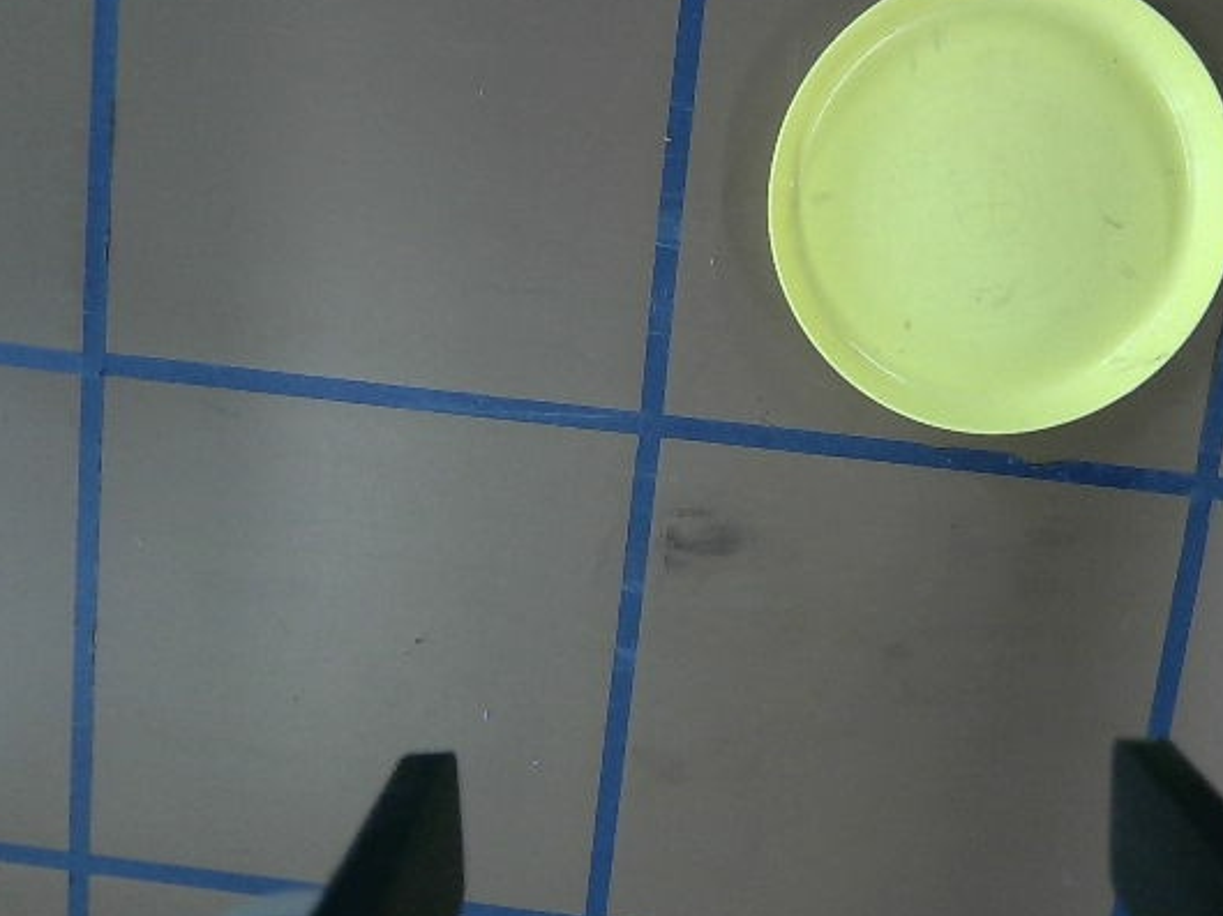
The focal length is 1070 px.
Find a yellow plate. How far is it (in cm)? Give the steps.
Pixel: (1002, 181)
Opposite edges: (834, 366), (1172, 28)
Apparent span = √((1172 - 834)² + (366 - 28)²) = 478 px
True span ≈ 18.5 cm
Depth = focal length × true span / apparent span = 1070 × 18.5 / 478 = 41.4 cm
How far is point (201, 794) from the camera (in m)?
0.492
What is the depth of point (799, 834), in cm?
48.4
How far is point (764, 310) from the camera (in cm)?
45.0
